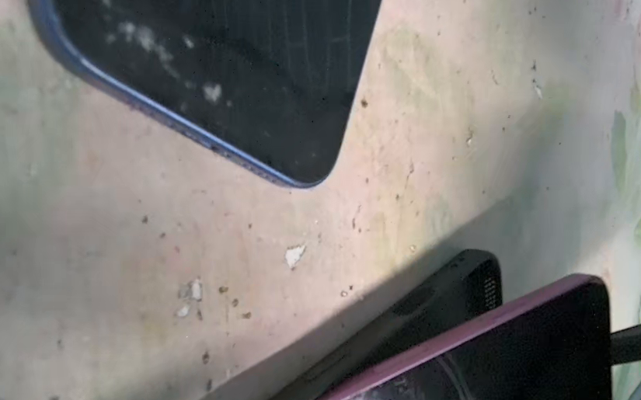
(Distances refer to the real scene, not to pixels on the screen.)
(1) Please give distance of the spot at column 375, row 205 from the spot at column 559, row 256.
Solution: Approximately 15.7 centimetres.
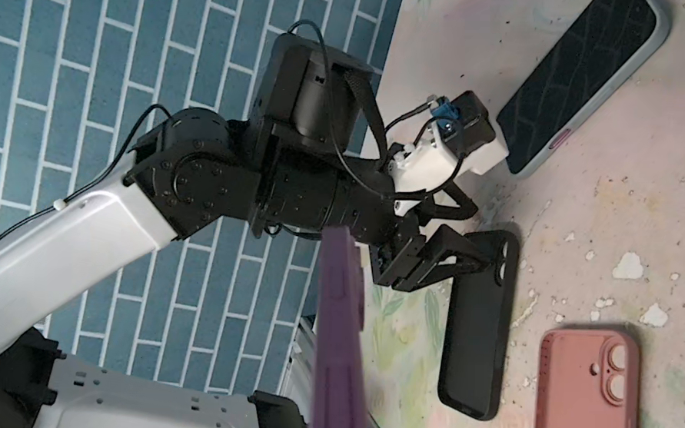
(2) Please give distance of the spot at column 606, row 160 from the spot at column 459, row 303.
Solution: Approximately 17.4 centimetres.
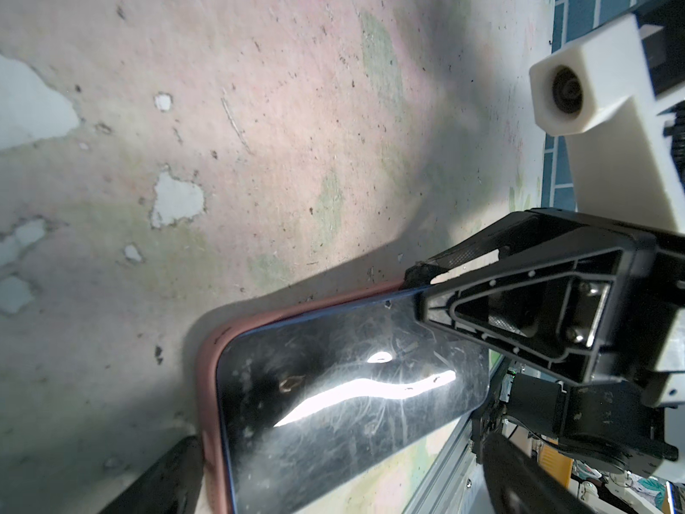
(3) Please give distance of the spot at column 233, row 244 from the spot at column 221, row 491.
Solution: Approximately 7.5 centimetres.
